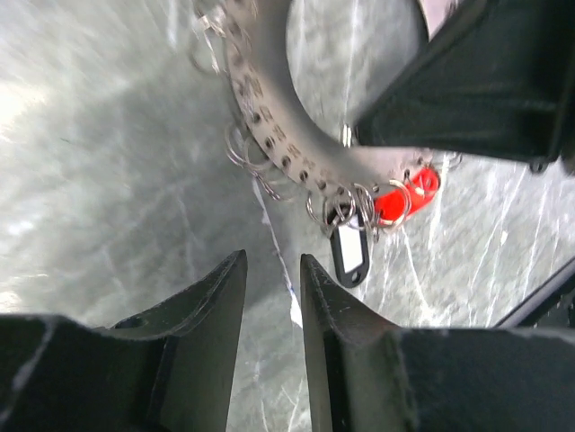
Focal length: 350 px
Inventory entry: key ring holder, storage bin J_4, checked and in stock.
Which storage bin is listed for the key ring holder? The key ring holder is listed in storage bin J_4.
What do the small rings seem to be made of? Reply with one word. Metal
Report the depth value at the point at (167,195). around 139 millimetres
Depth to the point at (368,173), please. around 186 millimetres
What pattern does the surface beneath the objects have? Marble-like pale streaks
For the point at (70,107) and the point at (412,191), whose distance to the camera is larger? the point at (412,191)
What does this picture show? Your black gripper fingers are above a grey marbled surface, near a curved grey band hung with metal rings, a red item and a small black tag with a pale label.
